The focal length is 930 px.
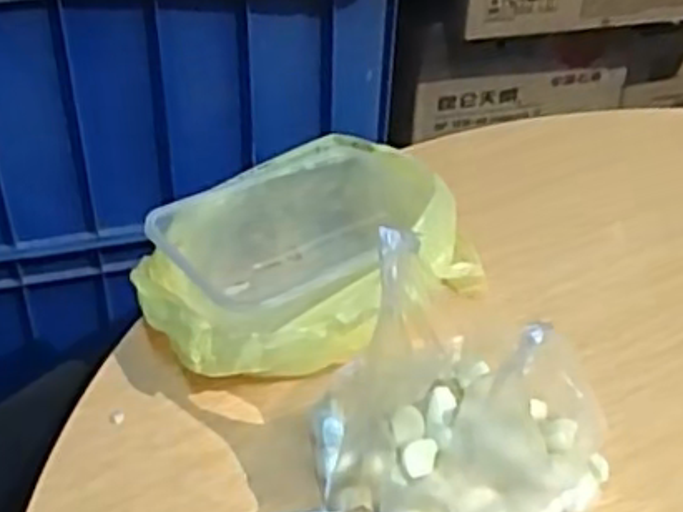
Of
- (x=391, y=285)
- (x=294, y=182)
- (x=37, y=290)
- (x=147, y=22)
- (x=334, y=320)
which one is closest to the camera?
(x=391, y=285)

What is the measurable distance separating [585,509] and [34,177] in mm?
651

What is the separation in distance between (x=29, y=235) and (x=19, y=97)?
0.153 meters

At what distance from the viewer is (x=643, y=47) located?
115.8 cm

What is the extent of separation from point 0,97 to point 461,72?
50.2 cm

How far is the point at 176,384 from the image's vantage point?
22.50 inches

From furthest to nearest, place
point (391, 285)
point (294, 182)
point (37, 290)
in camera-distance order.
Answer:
point (37, 290) → point (294, 182) → point (391, 285)

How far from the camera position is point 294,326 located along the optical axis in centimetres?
55.2

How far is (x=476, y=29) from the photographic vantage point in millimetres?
963

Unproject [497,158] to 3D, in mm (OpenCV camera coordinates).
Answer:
(133, -84, 798)

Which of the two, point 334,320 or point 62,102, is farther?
point 62,102

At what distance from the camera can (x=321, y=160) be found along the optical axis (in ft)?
2.184

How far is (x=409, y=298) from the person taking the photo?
0.448 m

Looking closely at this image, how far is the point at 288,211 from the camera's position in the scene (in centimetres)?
66.4

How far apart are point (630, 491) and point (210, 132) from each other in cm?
64.6

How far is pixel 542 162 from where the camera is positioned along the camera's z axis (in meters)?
0.791

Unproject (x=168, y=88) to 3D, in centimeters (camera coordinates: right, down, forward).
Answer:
(-18.1, -17.5, 95.3)

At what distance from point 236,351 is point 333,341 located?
0.060m

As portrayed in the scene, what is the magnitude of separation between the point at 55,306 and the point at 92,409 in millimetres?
488

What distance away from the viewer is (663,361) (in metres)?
0.589

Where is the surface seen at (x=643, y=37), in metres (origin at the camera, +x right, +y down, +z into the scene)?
(0.370, -0.269, 1.149)

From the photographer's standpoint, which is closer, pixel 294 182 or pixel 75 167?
pixel 294 182

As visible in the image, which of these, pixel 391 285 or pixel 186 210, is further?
pixel 186 210
